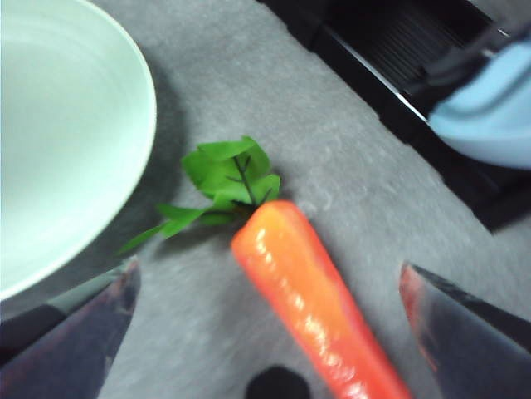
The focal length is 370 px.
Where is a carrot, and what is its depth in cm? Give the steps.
Pixel: (283, 257)
Endpoints: (290, 331), (349, 292)
Apparent span = √((349 - 290)² + (331 - 292)²) = 71 px
Real span ≈ 3.2 cm
Depth = focal length × real span / apparent span = 370 × 3.2 / 71 = 16.7 cm
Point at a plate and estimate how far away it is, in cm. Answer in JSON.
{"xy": [80, 104], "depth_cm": 22.8}
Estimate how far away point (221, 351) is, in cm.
18.4
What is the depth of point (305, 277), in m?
0.169
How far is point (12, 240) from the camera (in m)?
0.192
